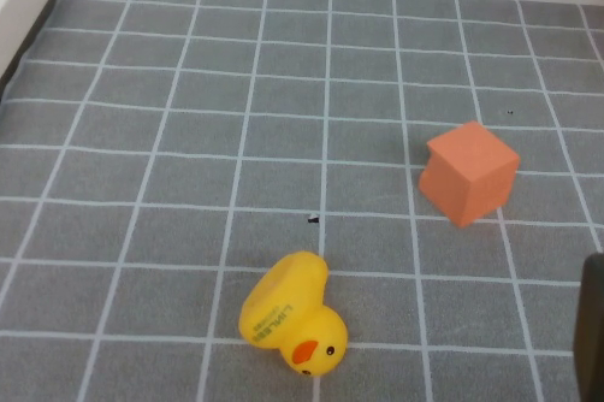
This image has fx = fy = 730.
**Question:** If a detector's box slid from the yellow duck onto the orange cube at pixel <468, 178> by mistake, did it slide left or right?
(a) right
(b) left
**Answer:** a

**Question:** Which side of the yellow duck, right or left, should a spoon go if it must sit between the yellow duck and the orange cube at pixel <468, 178> in the picture?
(a) right
(b) left
**Answer:** a

**Question:** Reading the picture downward from its upper edge, which comes last, the yellow duck or the orange cube at pixel <468, 178>?
(a) the yellow duck
(b) the orange cube
**Answer:** a

